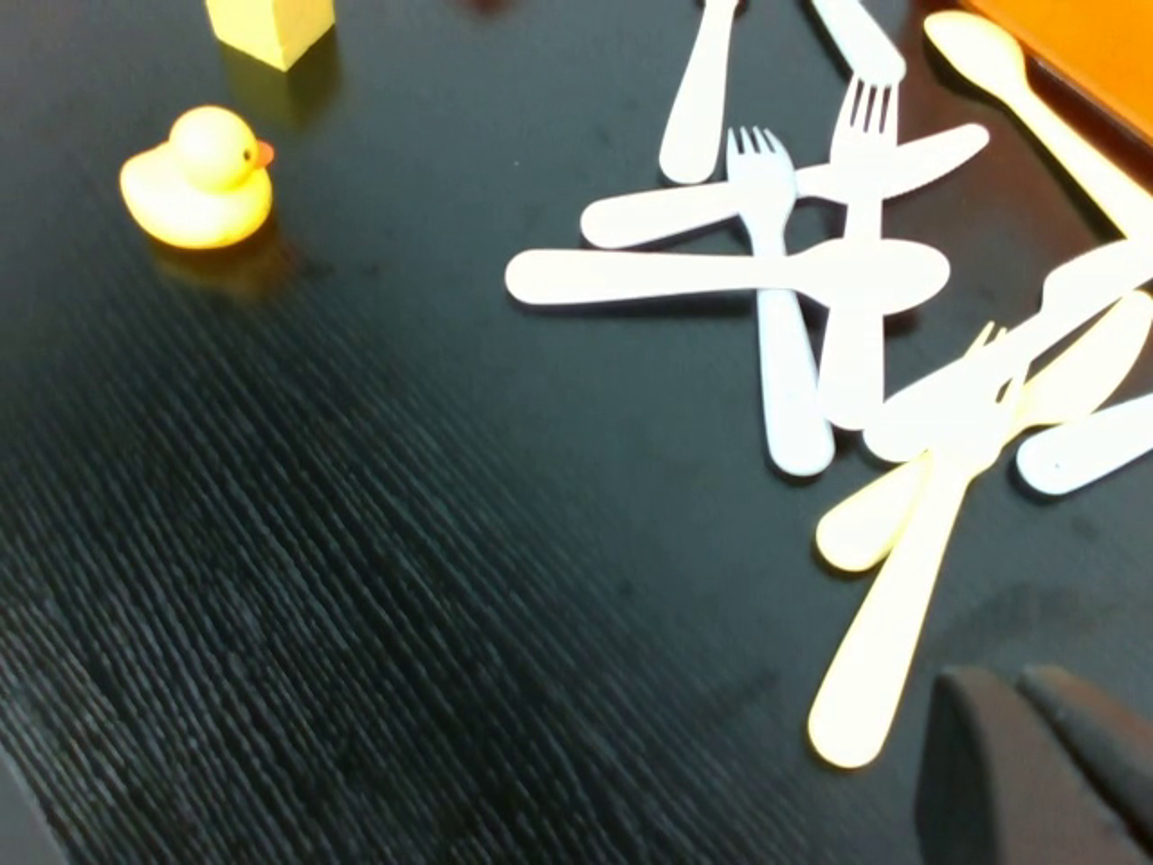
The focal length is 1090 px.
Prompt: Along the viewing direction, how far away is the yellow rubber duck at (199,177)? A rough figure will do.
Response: In camera coordinates, the yellow rubber duck at (199,177) has a depth of 38 cm.

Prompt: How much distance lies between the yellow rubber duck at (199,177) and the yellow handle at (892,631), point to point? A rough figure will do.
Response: The 3D distance between the yellow rubber duck at (199,177) and the yellow handle at (892,631) comes to 27 cm.

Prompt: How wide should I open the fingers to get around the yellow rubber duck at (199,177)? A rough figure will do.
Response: The span of the yellow rubber duck at (199,177) from edge to edge is 5 cm.

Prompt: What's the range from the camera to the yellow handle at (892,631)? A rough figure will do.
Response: The yellow handle at (892,631) has a depth from the camera of 33 cm.

